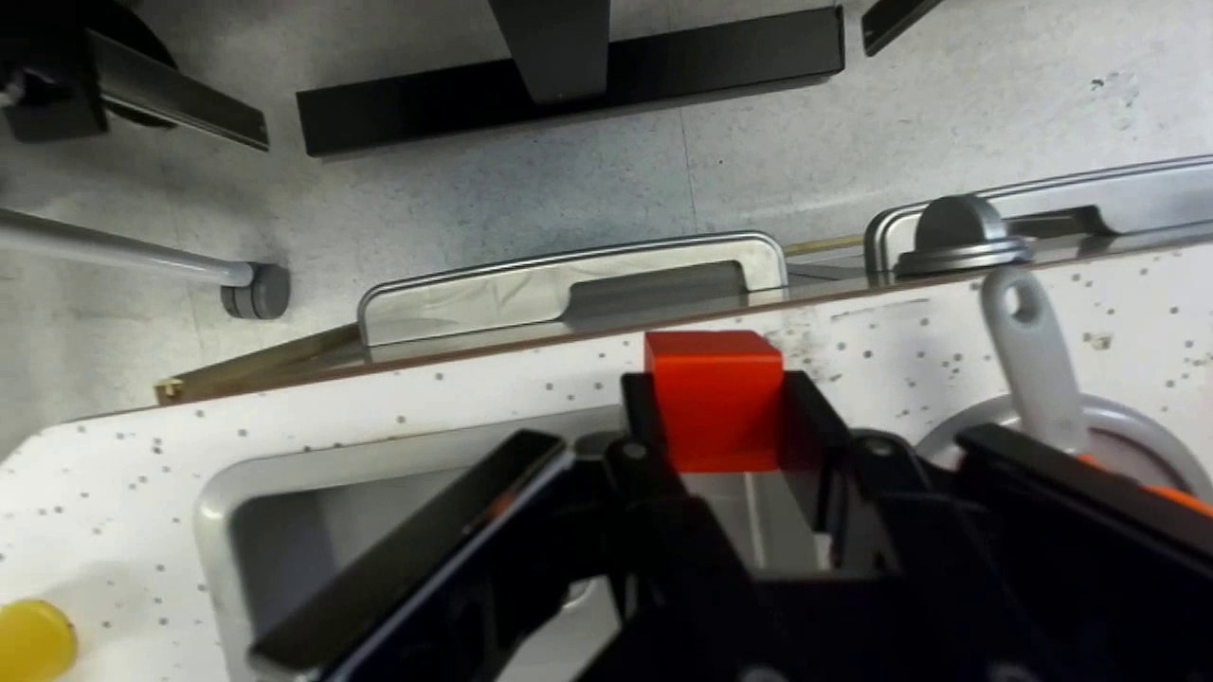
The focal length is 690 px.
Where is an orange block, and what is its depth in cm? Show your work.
Location: (714, 367)
Opposite edges: (714, 332), (714, 472)
Span in pixels = 472 − 332 = 140 px
Physical span ≈ 3.6 cm
Depth = focal length × physical span / span in pixels = 690 × 3.6 / 140 = 17.7 cm
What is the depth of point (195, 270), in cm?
69.7
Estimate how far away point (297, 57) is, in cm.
78.9
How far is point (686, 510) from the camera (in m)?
0.102
